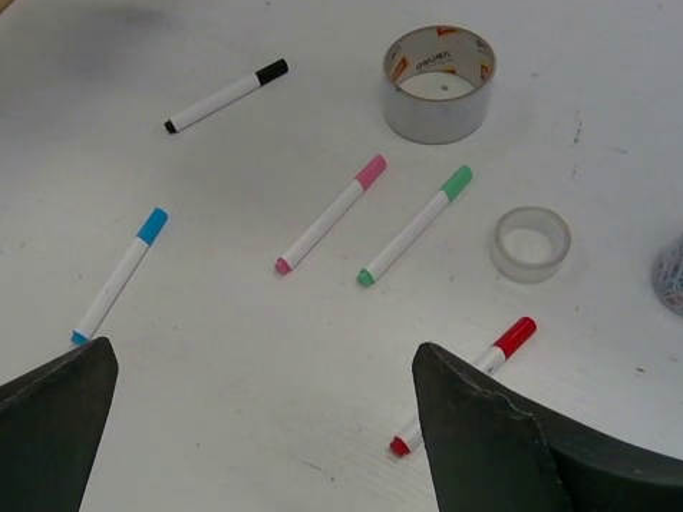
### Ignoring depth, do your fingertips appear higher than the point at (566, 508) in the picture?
yes

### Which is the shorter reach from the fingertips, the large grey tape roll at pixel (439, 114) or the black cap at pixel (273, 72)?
the large grey tape roll

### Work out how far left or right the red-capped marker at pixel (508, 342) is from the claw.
right: 0.146 m

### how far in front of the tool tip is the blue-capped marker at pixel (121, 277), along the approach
0.198 m

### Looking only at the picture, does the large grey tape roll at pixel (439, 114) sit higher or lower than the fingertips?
higher

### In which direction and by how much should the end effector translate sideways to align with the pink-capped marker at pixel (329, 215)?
right: 0.036 m

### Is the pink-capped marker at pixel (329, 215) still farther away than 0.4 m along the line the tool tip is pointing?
no

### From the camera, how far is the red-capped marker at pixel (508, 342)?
0.356 m

